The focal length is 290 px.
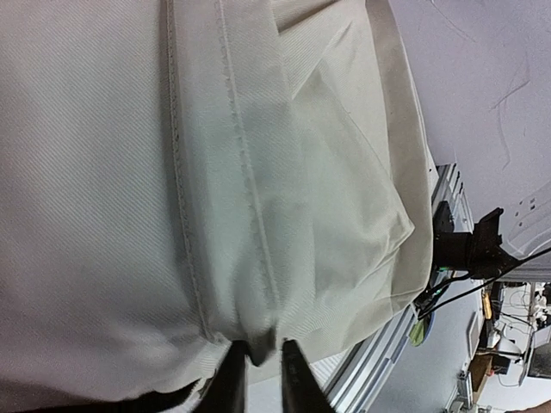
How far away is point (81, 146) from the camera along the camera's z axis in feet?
0.305

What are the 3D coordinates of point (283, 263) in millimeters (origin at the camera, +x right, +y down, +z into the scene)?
(6, 22, 104)

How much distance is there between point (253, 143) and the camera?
0.102 m

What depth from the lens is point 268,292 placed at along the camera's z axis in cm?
10.2

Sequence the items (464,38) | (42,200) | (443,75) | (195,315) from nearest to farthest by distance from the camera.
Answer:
(42,200) → (195,315) → (464,38) → (443,75)

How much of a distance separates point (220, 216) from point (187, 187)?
1.7 centimetres

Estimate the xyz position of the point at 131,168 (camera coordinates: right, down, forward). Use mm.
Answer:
(-52, -12, 102)

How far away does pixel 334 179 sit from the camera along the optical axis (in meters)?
0.158

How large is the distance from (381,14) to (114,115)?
232 millimetres

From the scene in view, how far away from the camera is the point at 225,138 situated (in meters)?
0.099

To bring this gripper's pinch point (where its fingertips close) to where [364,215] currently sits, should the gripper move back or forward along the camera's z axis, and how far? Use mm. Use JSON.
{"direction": "forward", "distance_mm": 81}

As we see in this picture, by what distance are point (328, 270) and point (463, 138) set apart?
1.547 feet

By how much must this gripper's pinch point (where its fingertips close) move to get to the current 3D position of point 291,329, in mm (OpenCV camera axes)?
(9, -2, 11)

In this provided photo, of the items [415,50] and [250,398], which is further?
[415,50]

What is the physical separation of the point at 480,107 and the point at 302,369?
525 millimetres

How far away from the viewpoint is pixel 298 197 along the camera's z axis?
105 mm

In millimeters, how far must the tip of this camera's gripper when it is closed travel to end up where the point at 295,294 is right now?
23

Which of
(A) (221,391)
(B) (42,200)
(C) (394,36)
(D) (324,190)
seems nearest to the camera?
(A) (221,391)

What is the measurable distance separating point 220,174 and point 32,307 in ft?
0.292

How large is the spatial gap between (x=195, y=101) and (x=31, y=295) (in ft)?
0.311

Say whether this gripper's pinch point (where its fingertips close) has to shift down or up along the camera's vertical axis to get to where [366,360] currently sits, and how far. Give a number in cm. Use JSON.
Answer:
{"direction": "down", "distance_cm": 14.8}

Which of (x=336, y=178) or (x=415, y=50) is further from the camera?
(x=415, y=50)

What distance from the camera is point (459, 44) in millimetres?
354

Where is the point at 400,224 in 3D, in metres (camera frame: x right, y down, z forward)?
(0.096, 0.017, 0.198)

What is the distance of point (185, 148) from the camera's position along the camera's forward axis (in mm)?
98

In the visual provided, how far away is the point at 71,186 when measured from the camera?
0.091 meters

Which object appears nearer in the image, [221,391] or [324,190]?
[221,391]
